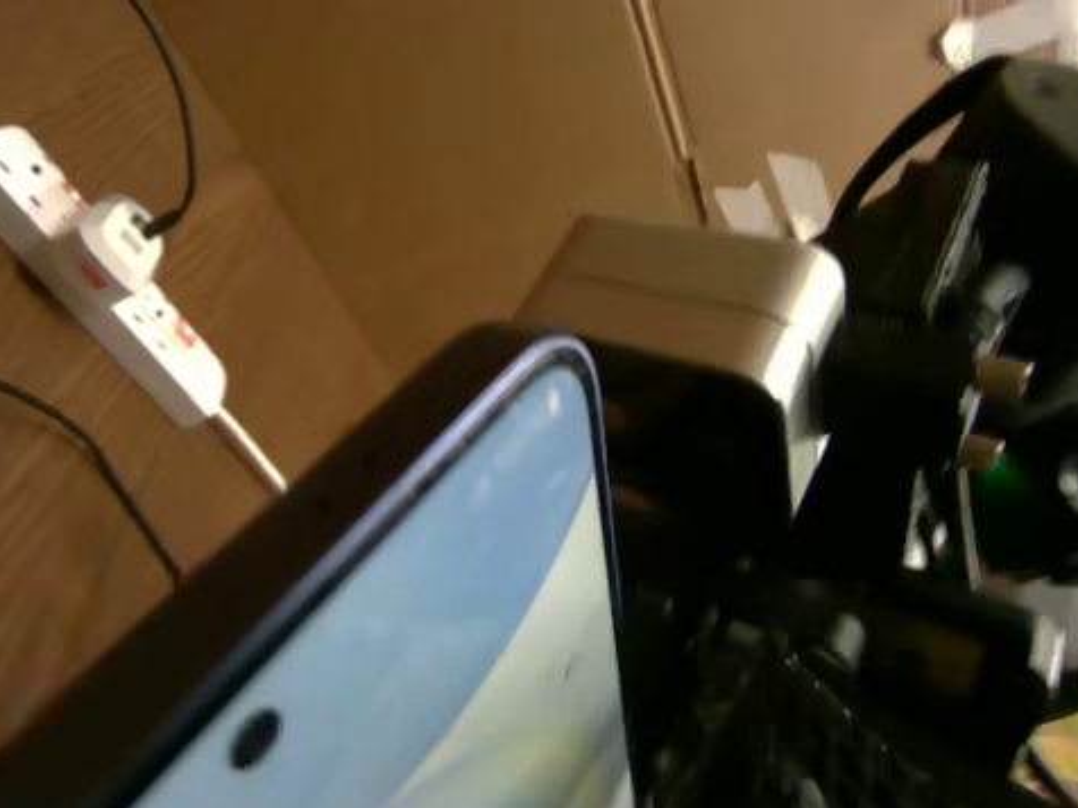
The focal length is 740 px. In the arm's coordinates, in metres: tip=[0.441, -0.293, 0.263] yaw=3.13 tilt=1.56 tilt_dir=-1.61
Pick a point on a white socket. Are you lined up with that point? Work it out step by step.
White socket: at (93, 270)
Going straight down, the gripper lands: left of the image
Error right in the image: about -0.051 m (measured in the arm's xy plane; from this camera angle, the point appears right of the landing spot)
Error up in the image: about 0.326 m
Image right, in the arm's axes = (cos(yaw), sin(yaw)) = (cos(3.13), sin(3.13)) = (-1.000, 0.012)
Image up, in the arm's axes = (-sin(yaw), cos(yaw)) = (-0.012, -1.000)
Move = error right * image right + error up * image up = -0.051 * (-1.000, 0.012) + 0.326 * (-0.012, -1.000) = (0.047, -0.327) m
Target = tip + move = (0.441, -0.293) + (0.047, -0.327) = (0.488, -0.620) m
Length of the move = sqrt(0.047^2 + (-0.327)^2) = 0.330 m
Lined up (within 0.02 m)? 0.330 >= 0.02, so no
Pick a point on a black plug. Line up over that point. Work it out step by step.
Black plug: at (164, 222)
Going straight down, the gripper lands: left of the image
Error right in the image: about -0.054 m (measured in the arm's xy plane; from this camera angle, the point appears right of the landing spot)
Error up in the image: about 0.373 m
Image right, in the arm's axes = (cos(yaw), sin(yaw)) = (cos(3.13), sin(3.13)) = (-1.000, 0.012)
Image up, in the arm's axes = (-sin(yaw), cos(yaw)) = (-0.012, -1.000)
Move = error right * image right + error up * image up = -0.054 * (-1.000, 0.012) + 0.373 * (-0.012, -1.000) = (0.050, -0.374) m
Target = tip + move = (0.441, -0.293) + (0.050, -0.374) = (0.491, -0.667) m
Length of the move = sqrt(0.050^2 + (-0.374)^2) = 0.377 m
Lined up to begin with (within 0.02 m)? 0.377 >= 0.02, so no
